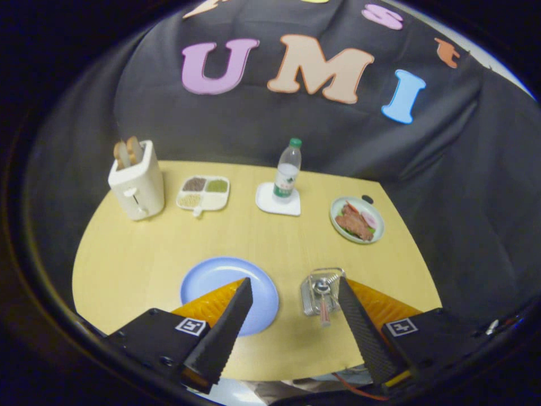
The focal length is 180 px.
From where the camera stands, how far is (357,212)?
1.812ft

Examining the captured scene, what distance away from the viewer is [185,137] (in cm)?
69.3

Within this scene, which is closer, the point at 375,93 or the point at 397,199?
the point at 375,93

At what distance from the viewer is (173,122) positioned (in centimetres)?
63.2

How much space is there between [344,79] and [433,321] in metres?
0.762

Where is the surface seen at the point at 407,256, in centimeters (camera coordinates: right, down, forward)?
(43.8, 19.9, 45.4)

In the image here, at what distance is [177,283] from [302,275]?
29.1cm

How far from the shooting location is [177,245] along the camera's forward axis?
16.17 inches

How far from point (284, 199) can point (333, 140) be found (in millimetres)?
382

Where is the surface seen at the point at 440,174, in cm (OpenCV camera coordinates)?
(84.0, -18.4, 62.6)

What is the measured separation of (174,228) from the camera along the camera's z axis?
446mm

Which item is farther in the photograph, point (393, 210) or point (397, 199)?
point (397, 199)

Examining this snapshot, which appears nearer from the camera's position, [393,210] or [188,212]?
[188,212]

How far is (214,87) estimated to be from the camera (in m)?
0.535

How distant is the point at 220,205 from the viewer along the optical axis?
20.25 inches

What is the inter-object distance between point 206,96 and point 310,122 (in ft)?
1.406

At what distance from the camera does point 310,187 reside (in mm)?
668
